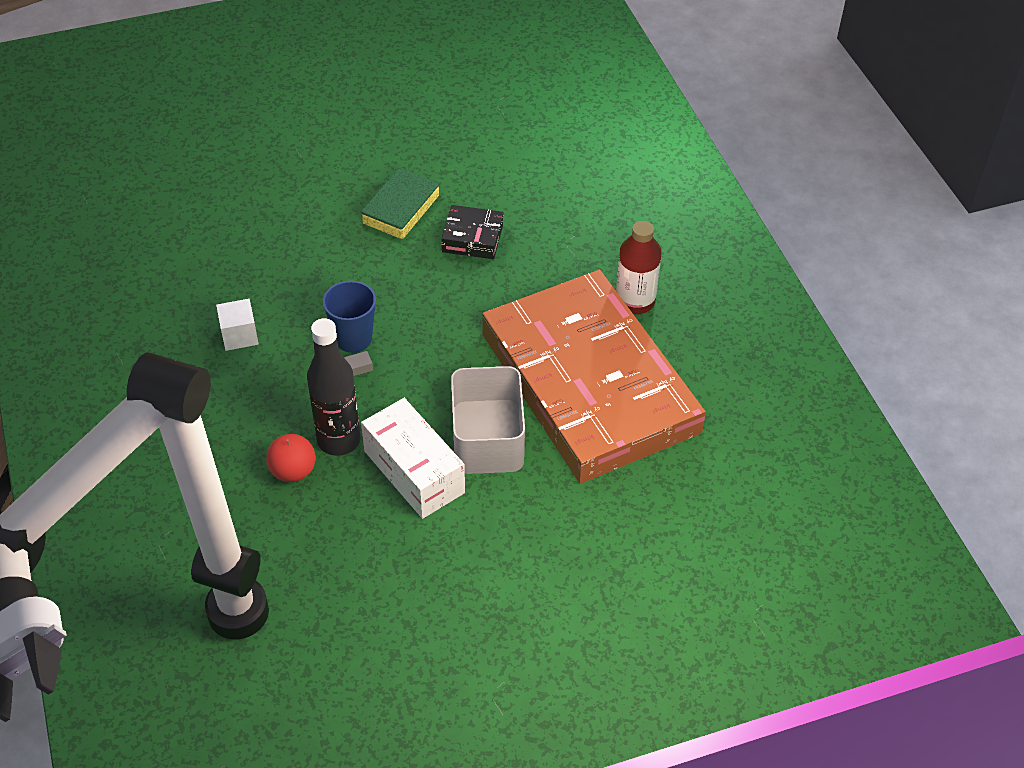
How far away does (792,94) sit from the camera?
3.899 meters

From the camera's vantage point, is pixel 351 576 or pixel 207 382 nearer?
pixel 207 382

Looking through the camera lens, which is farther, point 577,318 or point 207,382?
point 577,318

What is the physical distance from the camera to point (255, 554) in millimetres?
1745

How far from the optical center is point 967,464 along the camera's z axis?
3.138 meters

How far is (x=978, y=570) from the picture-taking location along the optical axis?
188.9 centimetres

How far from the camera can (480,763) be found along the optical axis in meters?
1.716

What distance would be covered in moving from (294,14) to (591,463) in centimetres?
112.4

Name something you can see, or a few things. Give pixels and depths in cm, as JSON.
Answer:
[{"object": "cup", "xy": [351, 314], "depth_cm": 212.4}, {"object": "box", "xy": [593, 375], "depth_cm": 202.3}]

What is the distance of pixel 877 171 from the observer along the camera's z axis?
3713 mm

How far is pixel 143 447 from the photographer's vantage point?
2.001m

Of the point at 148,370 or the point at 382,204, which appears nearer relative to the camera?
the point at 148,370

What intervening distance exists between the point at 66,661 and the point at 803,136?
258.0cm

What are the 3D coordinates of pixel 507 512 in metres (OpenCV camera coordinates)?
(-0.006, 0.170, 1.939)

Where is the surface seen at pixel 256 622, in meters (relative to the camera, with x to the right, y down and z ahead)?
(-0.315, 0.294, 1.804)

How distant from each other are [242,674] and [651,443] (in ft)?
2.023

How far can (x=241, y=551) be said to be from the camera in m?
1.734

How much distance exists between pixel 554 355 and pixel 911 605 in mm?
582
